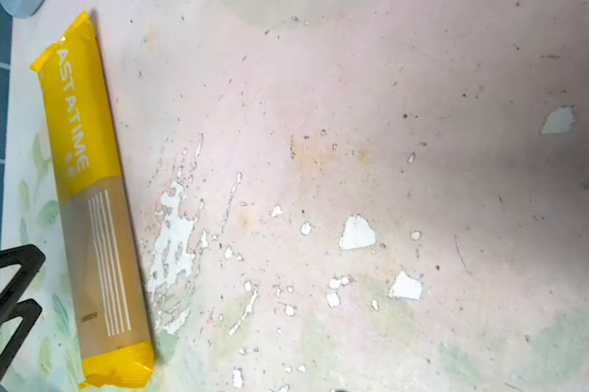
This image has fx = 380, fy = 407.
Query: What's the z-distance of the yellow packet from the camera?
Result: 320 millimetres.
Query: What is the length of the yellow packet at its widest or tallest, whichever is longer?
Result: 295 millimetres.
